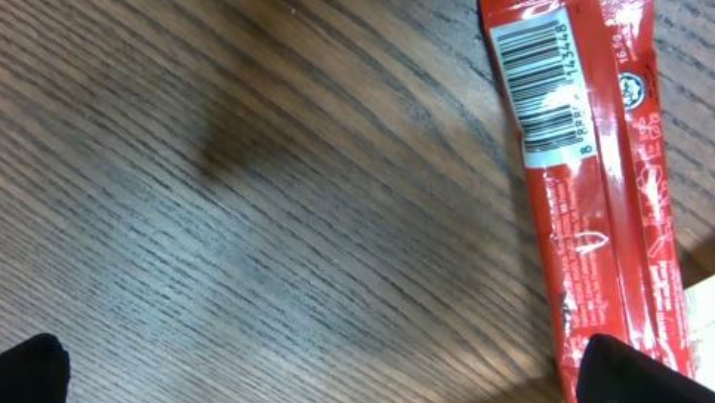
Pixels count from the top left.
Compute the lateral displacement of the red stick packet at <569, 14> from the center of the fingertips.
A. left by 5.4 centimetres
B. right by 5.4 centimetres
-> B
The white barcode at <536, 51> is the target. How far do I shift sideways and vertically to align?
A. left by 4.9 centimetres, down by 5.4 centimetres
B. left by 4.9 centimetres, up by 5.4 centimetres
C. right by 4.9 centimetres, up by 5.4 centimetres
D. right by 4.9 centimetres, down by 5.4 centimetres
-> C
how far ahead of the gripper tips is the white barcode at <536, 51> along its axis
A. 3.6 centimetres
B. 6.8 centimetres
-> A
Compute the distance along the gripper's forward axis from the finger tips to the red stick packet at <569, 14>.
A. 7.8 centimetres
B. 3.6 centimetres
C. 16.8 centimetres
-> B
What vertical jog, in the tool frame, puts the fingertips in line with the red stick packet at <569, 14>?
A. down by 6.2 centimetres
B. up by 6.2 centimetres
-> B
